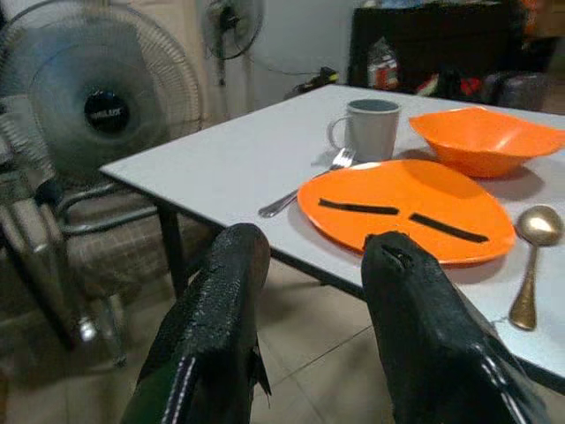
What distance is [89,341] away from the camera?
1103mm

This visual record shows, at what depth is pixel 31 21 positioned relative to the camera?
0.732m

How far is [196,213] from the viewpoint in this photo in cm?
44.0

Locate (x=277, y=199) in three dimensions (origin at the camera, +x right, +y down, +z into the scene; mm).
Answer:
(-9, -16, 461)

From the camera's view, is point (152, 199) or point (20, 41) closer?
point (152, 199)

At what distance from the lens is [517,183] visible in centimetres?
50.0

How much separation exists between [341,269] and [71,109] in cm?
75.8

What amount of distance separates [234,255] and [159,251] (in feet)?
2.946

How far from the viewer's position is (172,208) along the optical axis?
1.534ft

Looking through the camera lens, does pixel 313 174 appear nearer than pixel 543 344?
No

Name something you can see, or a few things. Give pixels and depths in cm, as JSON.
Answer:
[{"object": "silver fork", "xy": [280, 205], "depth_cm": 44.4}, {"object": "chair", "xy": [89, 238], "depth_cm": 87.2}, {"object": "gold spoon", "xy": [530, 266], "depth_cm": 34.2}]

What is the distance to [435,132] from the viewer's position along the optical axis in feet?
1.829

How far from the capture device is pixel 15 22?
72.4cm

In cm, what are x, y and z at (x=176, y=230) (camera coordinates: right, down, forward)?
(-19.3, 3.4, 63.7)

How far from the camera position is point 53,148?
83.5 centimetres

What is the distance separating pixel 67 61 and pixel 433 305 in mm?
933

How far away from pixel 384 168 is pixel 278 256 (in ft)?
0.723

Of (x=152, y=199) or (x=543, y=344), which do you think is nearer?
(x=543, y=344)
